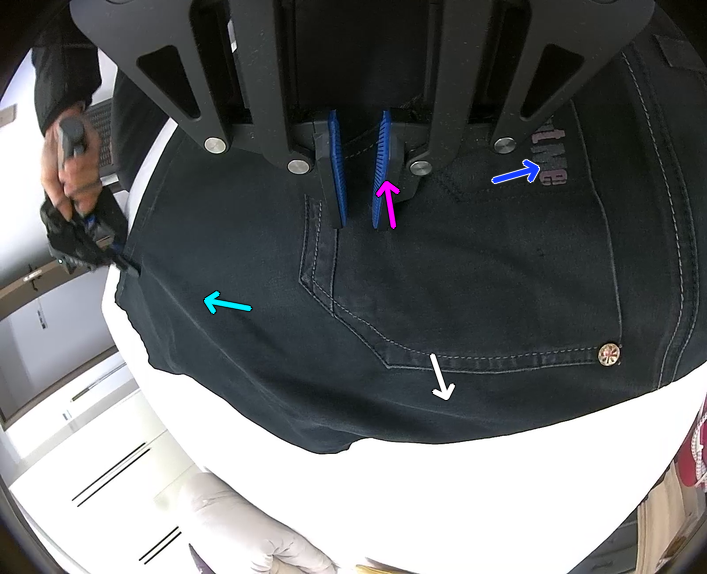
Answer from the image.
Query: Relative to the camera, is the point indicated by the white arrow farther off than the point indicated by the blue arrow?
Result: yes
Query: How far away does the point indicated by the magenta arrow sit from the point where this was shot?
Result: approx. 3.4 inches
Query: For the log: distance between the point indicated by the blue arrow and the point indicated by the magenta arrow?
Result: approx. 2.6 inches
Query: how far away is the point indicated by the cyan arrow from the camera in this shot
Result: approx. 8.1 inches
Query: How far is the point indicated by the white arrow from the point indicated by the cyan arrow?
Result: approx. 7.7 inches
